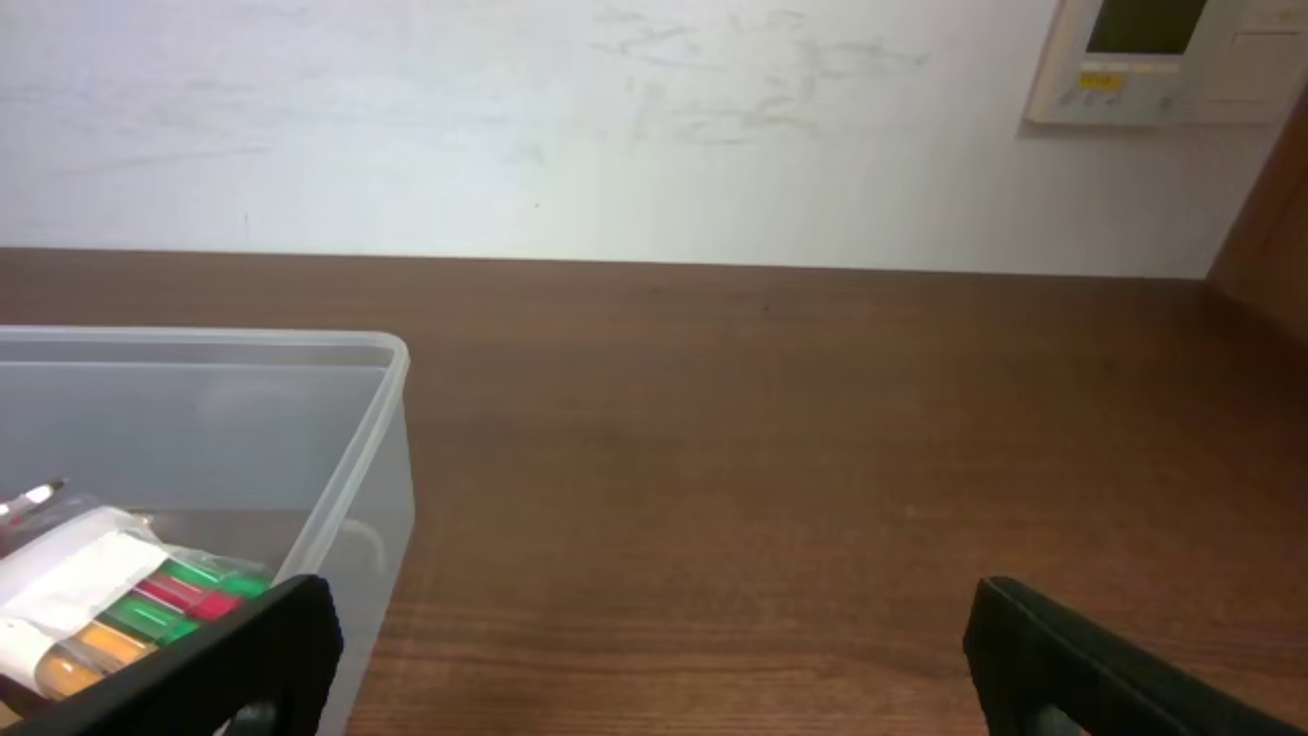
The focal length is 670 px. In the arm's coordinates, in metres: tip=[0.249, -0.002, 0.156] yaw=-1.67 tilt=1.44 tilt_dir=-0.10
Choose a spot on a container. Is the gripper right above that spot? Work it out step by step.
Container: at (391, 369)
Where the gripper would land: below the image
Gap right in the image ≈ -0.104 m
Gap up in the image ≈ 0.169 m
Image right, in the arm's axes = (cos(yaw), sin(yaw)) = (cos(-1.67), sin(-1.67)) = (-0.099, -0.995)
Image up, in the arm's axes = (-sin(yaw), cos(yaw)) = (0.995, -0.099)
Move = gap right × image right + gap up × image up = -0.104 × (-0.099, -0.995) + 0.169 × (0.995, -0.099) = (0.178, 0.087) m
Target = tip + move = (0.249, -0.002) + (0.178, 0.087) = (0.427, 0.085) m
Length of the move = √(0.178² + 0.087²) = 0.198 m
Lined up (within 0.02 m)? 0.198 ≥ 0.02, so no
